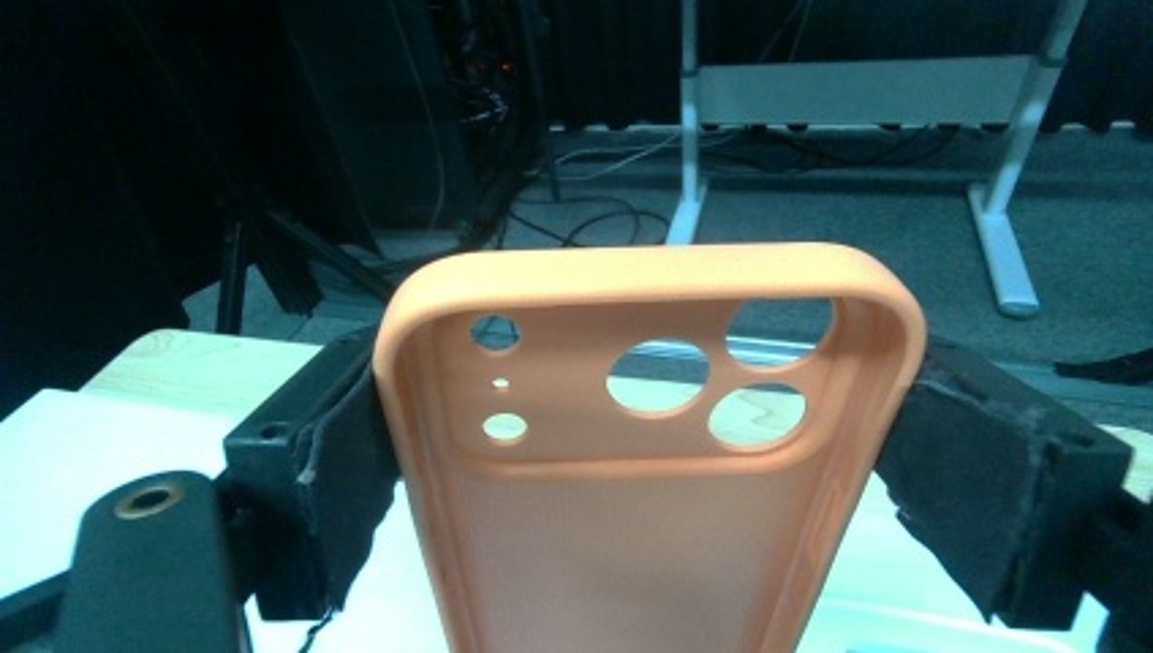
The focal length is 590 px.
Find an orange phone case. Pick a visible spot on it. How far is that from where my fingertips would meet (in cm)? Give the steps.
Where the fingertips would meet: pixel (621, 370), depth ≈ 11.2 cm
Orange phone case: pixel (621, 534), depth ≈ 10.0 cm
Ahead = object depth - fingertip depth = 10.0 - 11.2 = -1.2 cm
Right of the fingertips ≈ -0.1 cm
Down from the fingertips ≈ 2.7 cm
Straight-line distance = sqrt(ahead^2 + right^2 + down^2) = sqrt((-1.2)^2 + (-0.1)^2 + 2.7^2) = 3.0 cm
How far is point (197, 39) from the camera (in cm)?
117.7
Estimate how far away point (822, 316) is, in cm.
130.2
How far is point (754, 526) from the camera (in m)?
0.10
